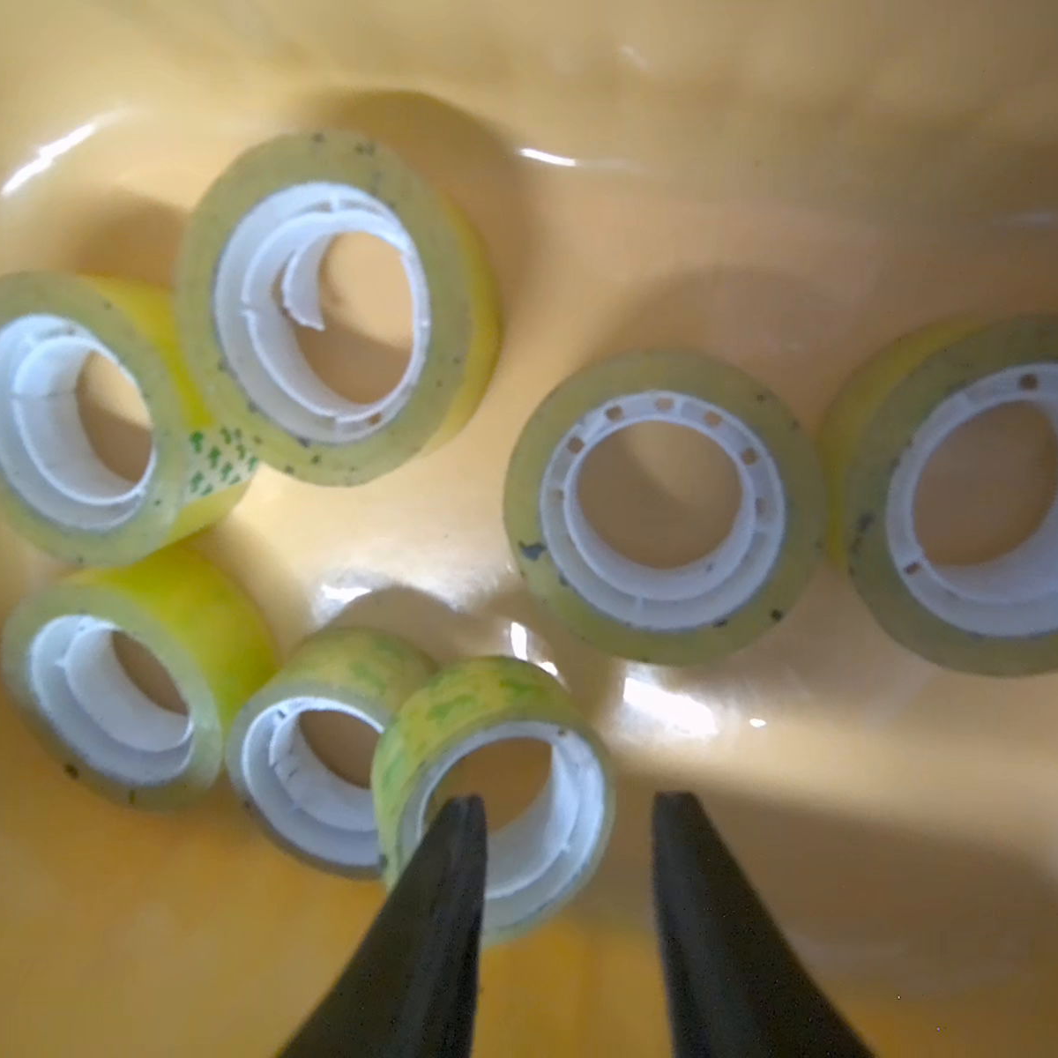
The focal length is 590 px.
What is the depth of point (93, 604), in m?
0.105
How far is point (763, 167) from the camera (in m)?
0.088
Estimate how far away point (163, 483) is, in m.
0.100
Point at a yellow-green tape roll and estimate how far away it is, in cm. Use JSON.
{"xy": [140, 751], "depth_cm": 11.7}
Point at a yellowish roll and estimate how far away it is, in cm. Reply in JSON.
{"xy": [47, 317], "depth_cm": 9.4}
